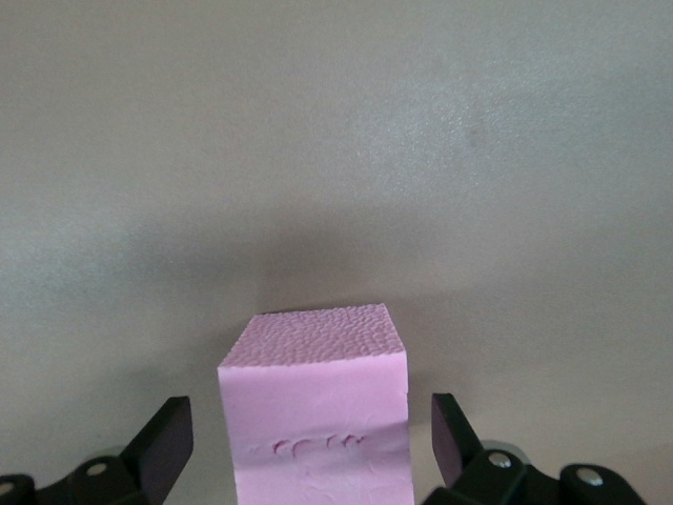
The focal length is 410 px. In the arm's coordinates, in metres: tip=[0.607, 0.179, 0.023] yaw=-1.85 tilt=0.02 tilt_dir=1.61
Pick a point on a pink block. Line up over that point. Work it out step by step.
Pink block: at (315, 409)
Where the gripper would land: (312, 402)
Gap right in the picture: about 0.003 m
Gap up in the picture: about 0.013 m
Picture right, in the arm's axes = (cos(yaw), sin(yaw)) = (cos(-1.85), sin(-1.85)) = (-0.276, -0.961)
Picture up, in the arm's axes = (-sin(yaw), cos(yaw)) = (0.961, -0.276)
Move = gap right * picture right + gap up * picture up = 0.003 * (-0.276, -0.961) + 0.013 * (0.961, -0.276) = (0.012, -0.006) m
New position = tip + move = (0.607, 0.179) + (0.012, -0.006) = (0.619, 0.173) m
Distance to move = sqrt(0.012^2 + (-0.006)^2) = 0.013 m
Lined up before moving (within 0.02 m)? 0.013 < 0.02, so yes
